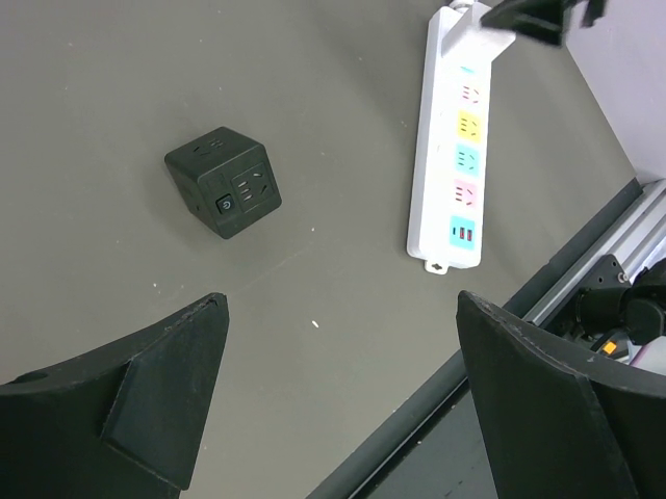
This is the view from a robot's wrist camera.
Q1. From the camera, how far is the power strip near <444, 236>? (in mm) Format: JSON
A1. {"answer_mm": 419}

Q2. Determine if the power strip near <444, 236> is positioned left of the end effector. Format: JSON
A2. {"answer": false}

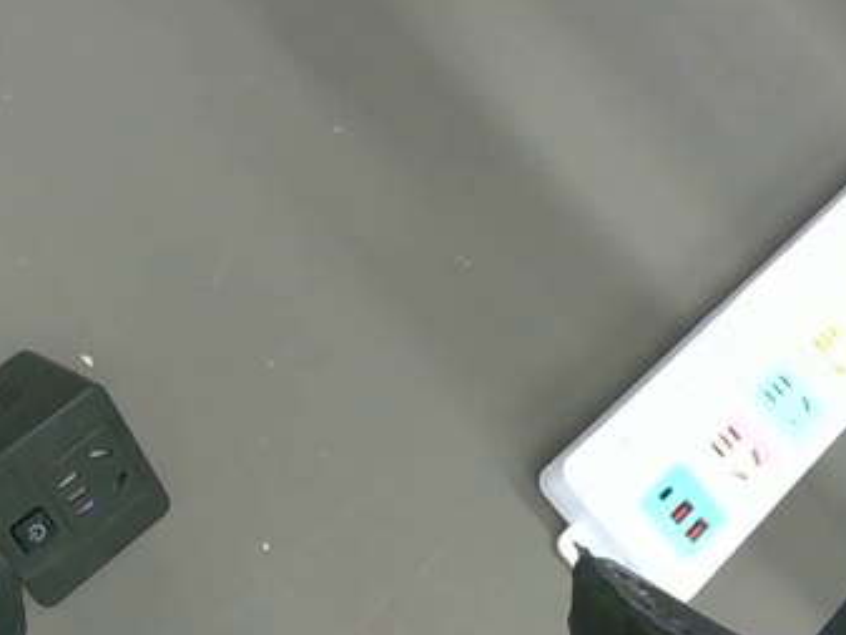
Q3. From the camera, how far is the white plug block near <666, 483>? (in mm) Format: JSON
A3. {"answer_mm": 421}

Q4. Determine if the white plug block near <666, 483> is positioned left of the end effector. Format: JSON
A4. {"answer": false}

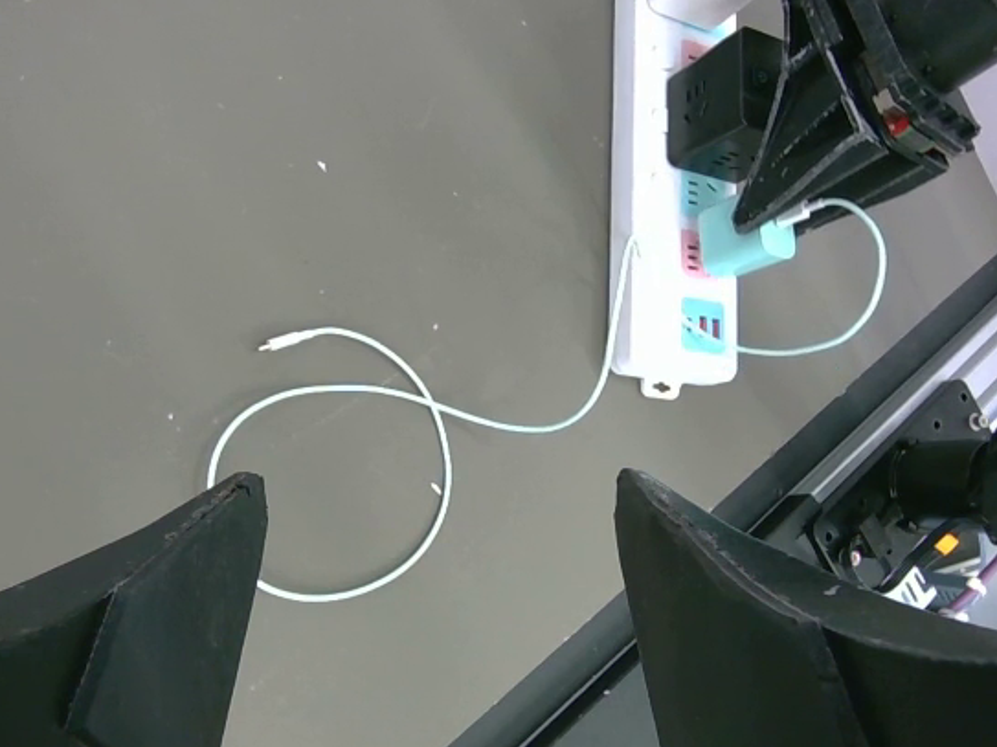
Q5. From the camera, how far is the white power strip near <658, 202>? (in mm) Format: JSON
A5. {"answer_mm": 430}

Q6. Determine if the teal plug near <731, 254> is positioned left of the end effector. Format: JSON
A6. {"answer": false}

